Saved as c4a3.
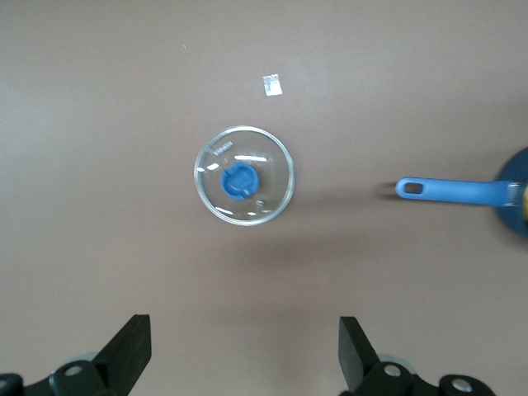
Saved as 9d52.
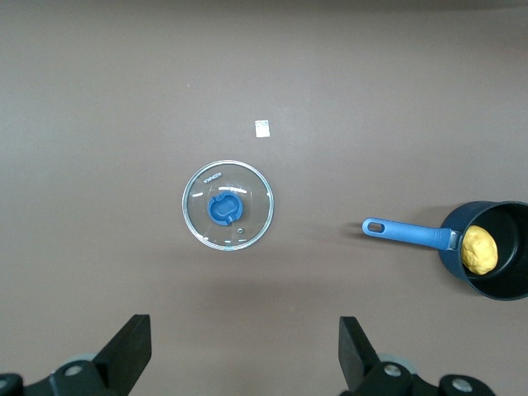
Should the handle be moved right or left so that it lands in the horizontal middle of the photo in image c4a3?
left
